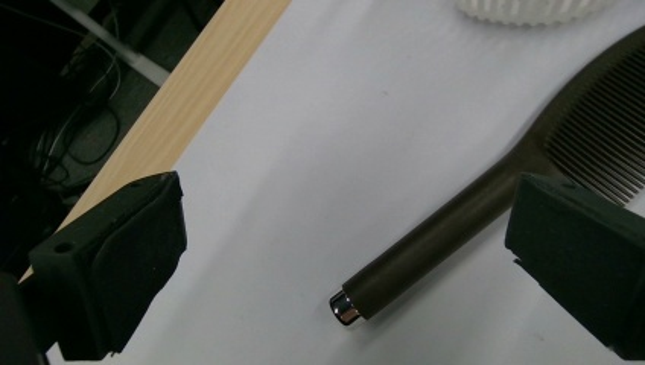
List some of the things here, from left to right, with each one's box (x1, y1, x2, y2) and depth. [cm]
- black cable: [65, 105, 122, 166], 133.1 cm
- dark brown comb: [330, 27, 645, 324], 14.4 cm

